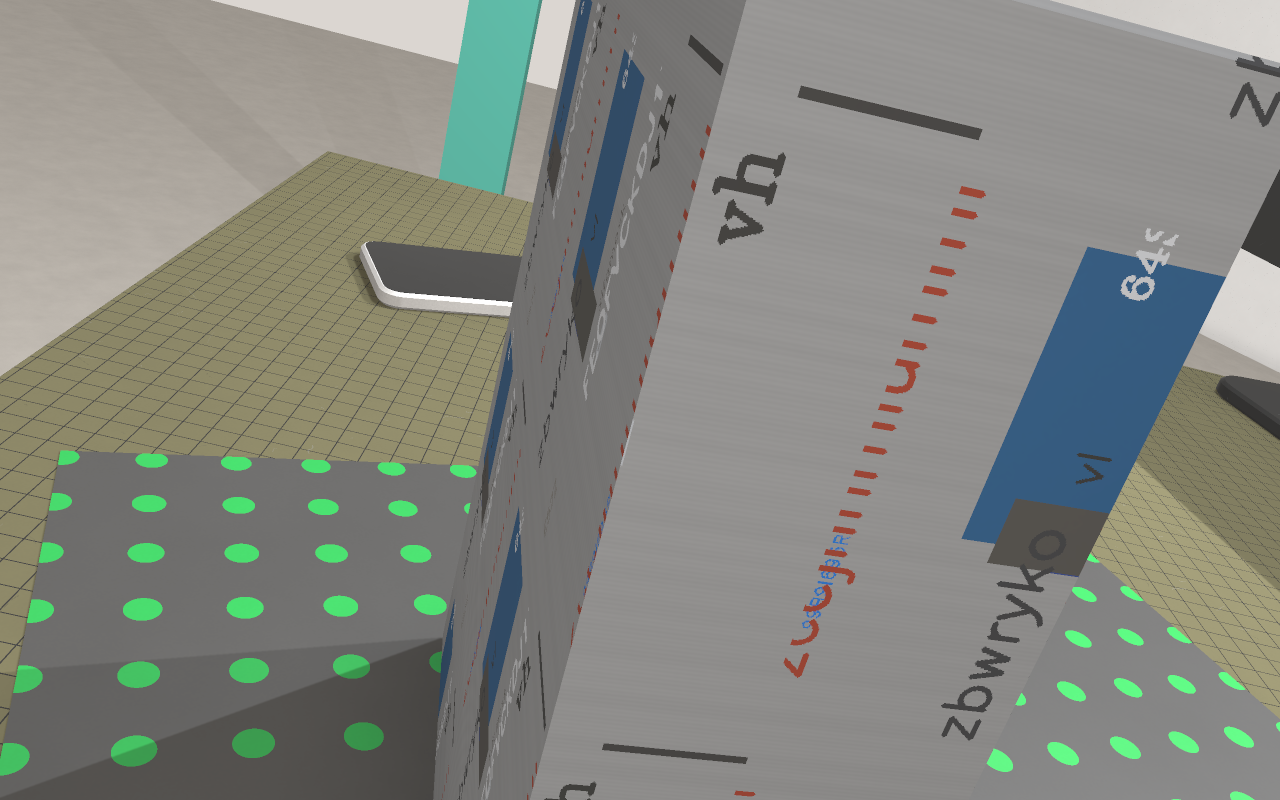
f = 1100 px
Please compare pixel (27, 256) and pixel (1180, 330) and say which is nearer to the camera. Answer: Pixel (1180, 330)
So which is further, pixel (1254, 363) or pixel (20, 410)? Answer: Pixel (1254, 363)
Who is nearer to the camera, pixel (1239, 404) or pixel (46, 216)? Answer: Pixel (1239, 404)
